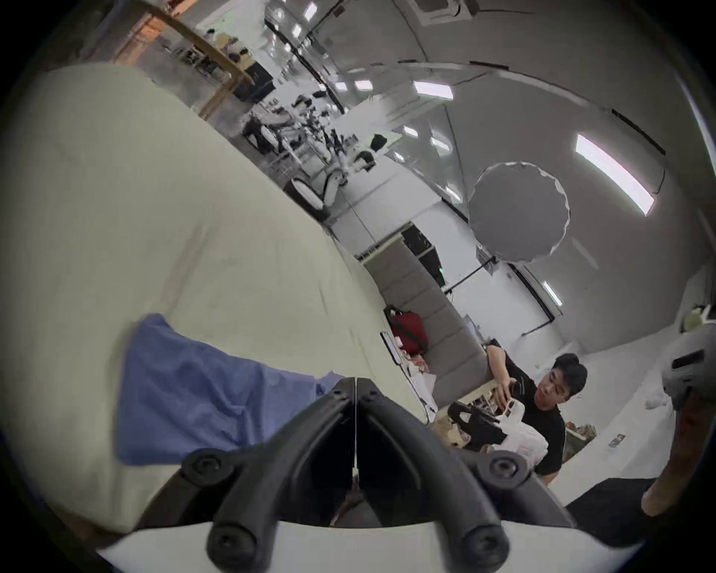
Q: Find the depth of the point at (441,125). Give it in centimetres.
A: 573 centimetres
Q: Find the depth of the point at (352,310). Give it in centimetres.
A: 78 centimetres
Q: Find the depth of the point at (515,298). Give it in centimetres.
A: 571 centimetres
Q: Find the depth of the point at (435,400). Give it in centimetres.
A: 95 centimetres
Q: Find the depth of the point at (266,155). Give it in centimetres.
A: 306 centimetres
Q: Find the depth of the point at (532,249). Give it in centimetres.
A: 117 centimetres
